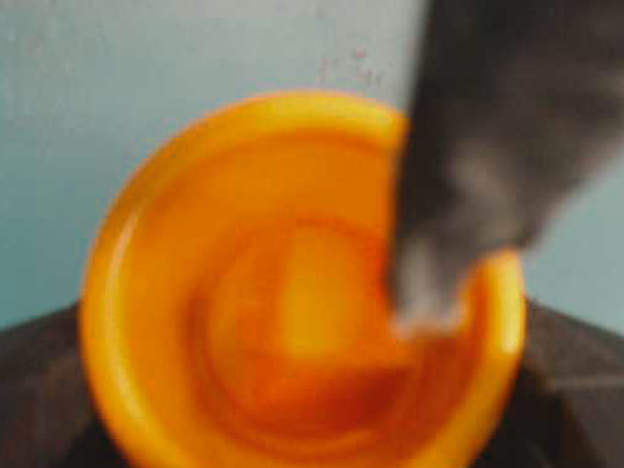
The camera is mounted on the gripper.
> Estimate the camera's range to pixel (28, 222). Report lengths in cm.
Pixel (28, 222) appears at a camera distance of 22.8 centimetres.
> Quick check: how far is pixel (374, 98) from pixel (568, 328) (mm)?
Going straight from pixel (374, 98) to pixel (568, 328) covers 135 millimetres.
